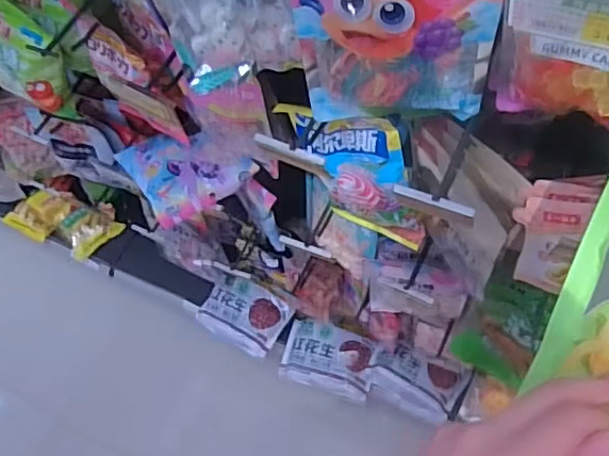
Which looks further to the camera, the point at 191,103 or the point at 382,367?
the point at 382,367

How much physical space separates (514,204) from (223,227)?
2.640 feet

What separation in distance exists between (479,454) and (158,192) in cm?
68.4

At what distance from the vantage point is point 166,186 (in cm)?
88.9

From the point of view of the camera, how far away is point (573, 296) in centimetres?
36.1

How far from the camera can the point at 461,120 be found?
61.5 centimetres

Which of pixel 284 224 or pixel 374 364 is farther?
pixel 374 364

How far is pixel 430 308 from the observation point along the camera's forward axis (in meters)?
1.064

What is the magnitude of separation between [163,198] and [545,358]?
0.625m

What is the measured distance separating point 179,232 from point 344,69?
81.5 cm

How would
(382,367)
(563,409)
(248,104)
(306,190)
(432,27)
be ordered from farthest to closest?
(382,367) → (306,190) → (248,104) → (432,27) → (563,409)

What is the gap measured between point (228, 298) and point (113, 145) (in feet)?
1.624

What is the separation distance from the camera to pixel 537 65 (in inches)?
19.41

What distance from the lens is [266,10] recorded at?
1.871ft

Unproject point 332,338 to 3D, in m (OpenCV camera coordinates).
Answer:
(0.064, 0.243, 1.382)

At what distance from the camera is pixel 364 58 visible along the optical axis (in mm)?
536

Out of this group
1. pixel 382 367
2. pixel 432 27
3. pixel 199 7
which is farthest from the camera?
pixel 382 367

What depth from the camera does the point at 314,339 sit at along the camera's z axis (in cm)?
138.7

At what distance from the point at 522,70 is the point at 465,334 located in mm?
555

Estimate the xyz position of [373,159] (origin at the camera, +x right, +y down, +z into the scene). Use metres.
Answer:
(0.079, -0.080, 0.705)

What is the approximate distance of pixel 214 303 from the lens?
1.464m

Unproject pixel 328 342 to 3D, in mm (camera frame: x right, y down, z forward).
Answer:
(54, 252, 1382)

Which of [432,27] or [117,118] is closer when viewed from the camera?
[432,27]
